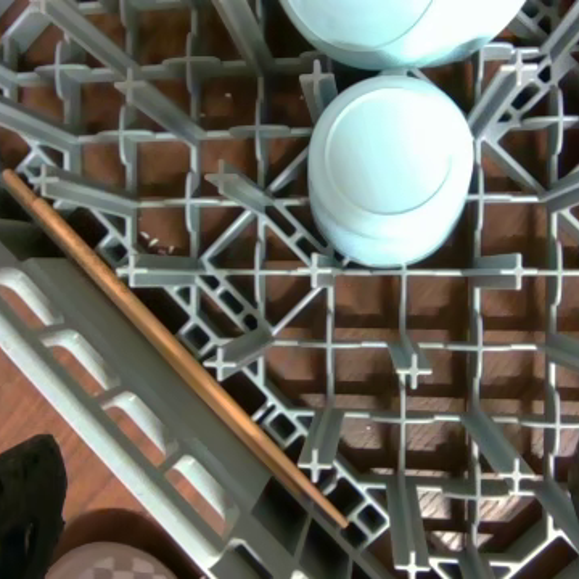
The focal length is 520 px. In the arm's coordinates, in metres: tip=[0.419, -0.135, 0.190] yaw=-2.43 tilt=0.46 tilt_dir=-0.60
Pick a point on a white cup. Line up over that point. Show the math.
White cup: pixel (391, 158)
Going straight down, the gripper lands at: (353, 357)
Offset right in the picture: about 0.017 m
Offset up in the picture: about 0.080 m
Picture right, in the arm's axes = (cos(yaw), sin(yaw)) = (cos(-2.43), sin(-2.43)) = (-0.757, -0.653)
Picture up, in the arm's axes = (-sin(yaw), cos(yaw)) = (0.653, -0.757)
Move = offset right * picture right + offset up * picture up = 0.017 * (-0.757, -0.653) + 0.080 * (0.653, -0.757) = (0.039, -0.072) m
Target = tip + move = (0.419, -0.135) + (0.039, -0.072) = (0.458, -0.207) m
Length of the move = sqrt(0.039^2 + (-0.072)^2) = 0.082 m
Lined up before moving (within 0.02 m)? 0.082 >= 0.02, so no
